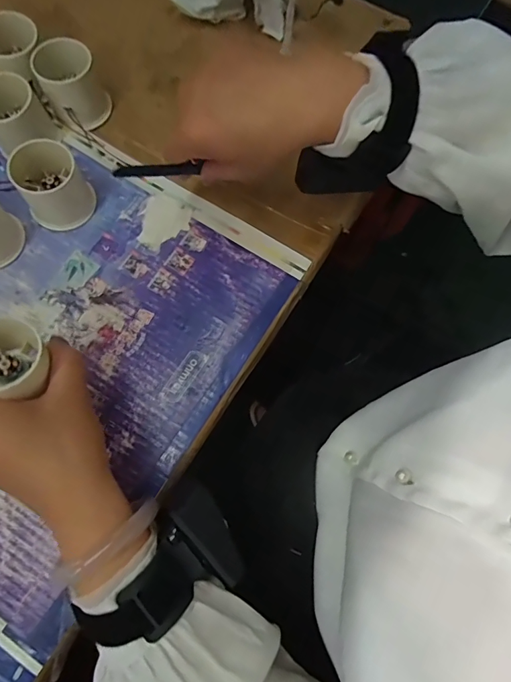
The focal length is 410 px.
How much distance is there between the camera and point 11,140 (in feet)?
1.18

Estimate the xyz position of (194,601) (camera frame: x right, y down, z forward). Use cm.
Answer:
(-3.8, 16.0, 25.2)

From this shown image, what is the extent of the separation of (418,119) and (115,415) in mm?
297

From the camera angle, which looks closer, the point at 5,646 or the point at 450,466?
the point at 450,466

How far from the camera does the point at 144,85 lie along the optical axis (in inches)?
16.13

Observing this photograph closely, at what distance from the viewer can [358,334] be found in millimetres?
545

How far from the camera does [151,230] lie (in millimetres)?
365

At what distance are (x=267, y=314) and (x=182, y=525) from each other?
0.17 meters

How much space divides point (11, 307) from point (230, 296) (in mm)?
182

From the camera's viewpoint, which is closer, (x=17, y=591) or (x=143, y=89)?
(x=17, y=591)

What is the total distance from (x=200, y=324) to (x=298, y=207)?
0.14m

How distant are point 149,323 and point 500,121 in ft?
0.94

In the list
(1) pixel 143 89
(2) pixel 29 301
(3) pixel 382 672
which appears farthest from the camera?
(1) pixel 143 89

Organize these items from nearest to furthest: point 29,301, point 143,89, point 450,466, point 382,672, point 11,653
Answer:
1. point 382,672
2. point 450,466
3. point 11,653
4. point 29,301
5. point 143,89

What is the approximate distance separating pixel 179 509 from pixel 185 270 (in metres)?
0.19

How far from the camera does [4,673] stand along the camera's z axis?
0.892 feet

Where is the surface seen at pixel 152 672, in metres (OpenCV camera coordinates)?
(-0.057, 0.183, 0.226)

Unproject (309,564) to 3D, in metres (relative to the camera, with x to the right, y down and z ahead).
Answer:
(0.043, 0.177, 0.323)

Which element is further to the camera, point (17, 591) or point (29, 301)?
point (29, 301)

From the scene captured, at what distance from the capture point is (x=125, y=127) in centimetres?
39.5

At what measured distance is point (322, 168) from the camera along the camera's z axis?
0.31 metres

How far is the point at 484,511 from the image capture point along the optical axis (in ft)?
0.67

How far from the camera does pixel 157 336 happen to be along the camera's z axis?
0.34 m
